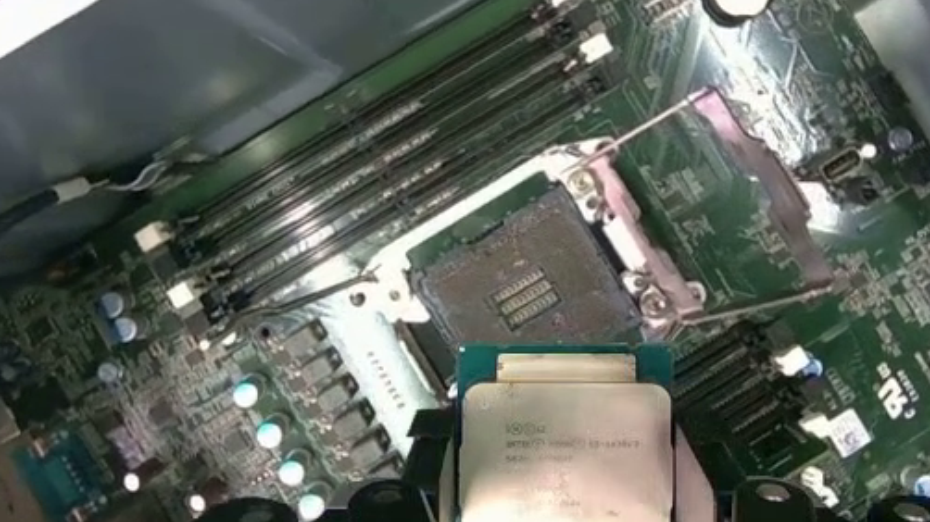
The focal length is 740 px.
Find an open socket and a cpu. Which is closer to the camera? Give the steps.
Open socket: at (528, 293), depth: about 24.0 cm
Cpu: at (562, 484), depth: about 14.3 cm
Compare the depths: 14.3 < 24.0
Closer to the camera: cpu
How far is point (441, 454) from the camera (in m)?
0.127
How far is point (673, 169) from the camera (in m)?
0.245
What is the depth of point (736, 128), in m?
0.246
